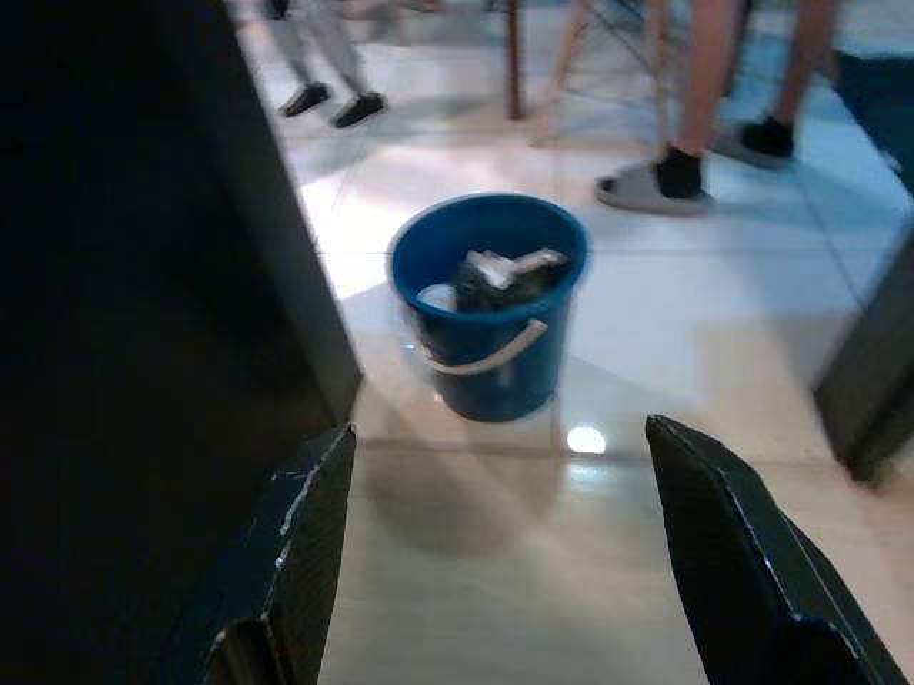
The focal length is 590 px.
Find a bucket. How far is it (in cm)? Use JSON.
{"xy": [496, 360], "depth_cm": 79.6}
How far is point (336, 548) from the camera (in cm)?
9.6
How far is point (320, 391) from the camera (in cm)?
86.7
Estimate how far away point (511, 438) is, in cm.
94.8
